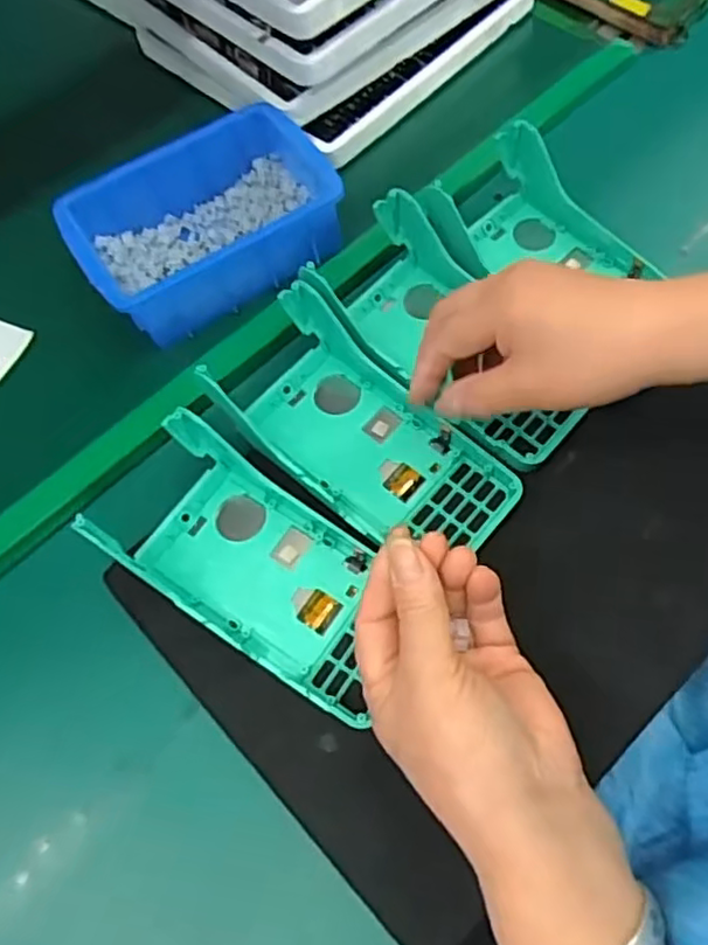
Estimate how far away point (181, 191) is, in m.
0.428
